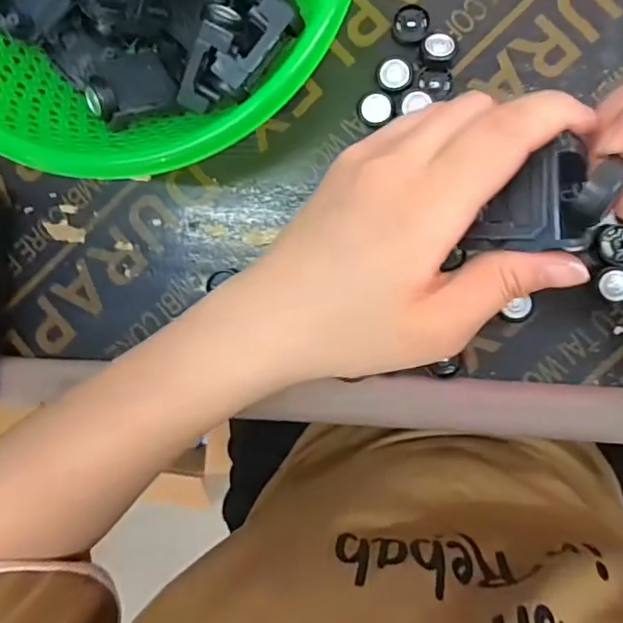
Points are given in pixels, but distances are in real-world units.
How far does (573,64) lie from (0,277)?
1.328 feet

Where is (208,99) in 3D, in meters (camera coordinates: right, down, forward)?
(-0.060, -0.126, 0.298)

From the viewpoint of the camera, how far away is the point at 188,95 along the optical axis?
11.61 inches

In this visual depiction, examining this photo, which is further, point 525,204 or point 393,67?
point 393,67

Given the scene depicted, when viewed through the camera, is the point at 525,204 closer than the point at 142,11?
Yes

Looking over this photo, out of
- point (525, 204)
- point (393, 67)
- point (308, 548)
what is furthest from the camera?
point (393, 67)

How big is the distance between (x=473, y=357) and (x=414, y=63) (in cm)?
19.3

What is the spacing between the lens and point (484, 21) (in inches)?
12.41

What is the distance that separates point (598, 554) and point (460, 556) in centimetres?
5.9

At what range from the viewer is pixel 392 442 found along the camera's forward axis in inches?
14.67

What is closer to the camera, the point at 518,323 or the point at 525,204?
the point at 525,204

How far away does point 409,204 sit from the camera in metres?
0.16

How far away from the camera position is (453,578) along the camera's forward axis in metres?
0.26

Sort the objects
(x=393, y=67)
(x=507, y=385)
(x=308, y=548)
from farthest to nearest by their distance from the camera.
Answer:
(x=507, y=385) > (x=393, y=67) > (x=308, y=548)

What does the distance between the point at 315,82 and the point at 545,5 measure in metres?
0.15

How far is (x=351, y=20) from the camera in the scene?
32.5cm

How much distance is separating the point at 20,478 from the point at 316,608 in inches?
5.87

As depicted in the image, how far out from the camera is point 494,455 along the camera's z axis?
1.204 feet

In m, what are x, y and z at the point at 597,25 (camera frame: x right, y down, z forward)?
(0.181, -0.181, 0.308)

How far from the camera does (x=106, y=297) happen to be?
1.232 feet

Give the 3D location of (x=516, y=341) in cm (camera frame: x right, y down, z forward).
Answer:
(13.0, 1.4, 34.9)

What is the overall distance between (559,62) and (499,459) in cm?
25.4

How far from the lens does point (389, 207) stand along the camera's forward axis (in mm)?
169
